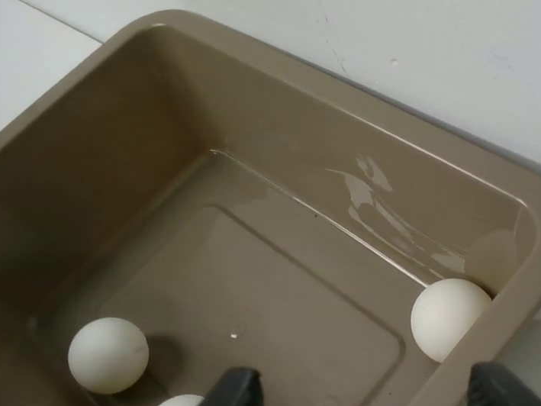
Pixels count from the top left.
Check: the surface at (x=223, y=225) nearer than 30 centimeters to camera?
No.
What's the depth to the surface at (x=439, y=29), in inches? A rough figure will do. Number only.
10
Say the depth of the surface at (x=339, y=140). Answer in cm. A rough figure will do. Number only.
34
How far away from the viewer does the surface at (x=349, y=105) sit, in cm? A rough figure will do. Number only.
32
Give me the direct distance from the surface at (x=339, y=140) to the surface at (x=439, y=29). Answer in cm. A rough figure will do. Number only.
9
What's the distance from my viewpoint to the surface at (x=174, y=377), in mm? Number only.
375
